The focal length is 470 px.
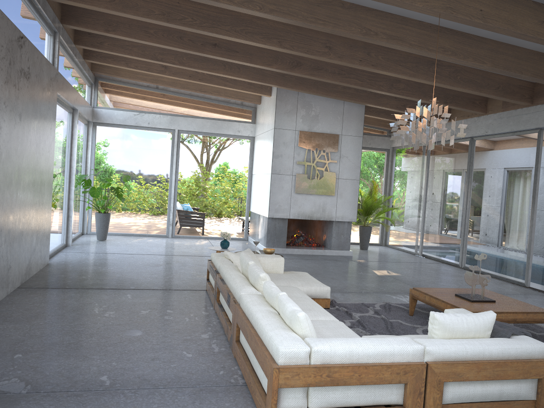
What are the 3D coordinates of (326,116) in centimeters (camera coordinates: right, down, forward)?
(120, -191, 1031)

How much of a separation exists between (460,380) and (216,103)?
9926mm

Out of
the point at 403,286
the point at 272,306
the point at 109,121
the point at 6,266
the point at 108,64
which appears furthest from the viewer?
the point at 109,121

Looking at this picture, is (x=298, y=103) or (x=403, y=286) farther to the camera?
(x=298, y=103)

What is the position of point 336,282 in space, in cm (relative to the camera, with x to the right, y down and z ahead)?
(101, 124, 745)

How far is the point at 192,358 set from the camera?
12.6ft

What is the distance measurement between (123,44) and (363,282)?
6038 mm

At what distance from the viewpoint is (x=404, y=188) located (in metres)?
12.3

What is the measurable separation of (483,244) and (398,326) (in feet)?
16.6

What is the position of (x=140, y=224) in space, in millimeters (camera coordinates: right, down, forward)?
(-3233, 503, 11586)

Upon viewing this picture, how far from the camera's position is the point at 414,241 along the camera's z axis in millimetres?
11631

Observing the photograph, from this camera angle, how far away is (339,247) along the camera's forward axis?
10.7 meters

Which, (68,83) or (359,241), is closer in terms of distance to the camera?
(68,83)

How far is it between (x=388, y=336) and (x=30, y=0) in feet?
18.5

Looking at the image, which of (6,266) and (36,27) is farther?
(36,27)

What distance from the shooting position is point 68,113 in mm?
8907

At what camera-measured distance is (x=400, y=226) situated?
1236cm

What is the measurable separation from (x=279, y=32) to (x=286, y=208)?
13.7 ft

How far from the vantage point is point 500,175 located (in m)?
8.95

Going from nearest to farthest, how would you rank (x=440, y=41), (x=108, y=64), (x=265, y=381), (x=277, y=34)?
(x=265, y=381) → (x=440, y=41) → (x=277, y=34) → (x=108, y=64)

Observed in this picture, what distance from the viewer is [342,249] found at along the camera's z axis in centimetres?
1070

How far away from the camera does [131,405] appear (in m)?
2.99

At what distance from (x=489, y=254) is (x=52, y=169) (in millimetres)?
7974
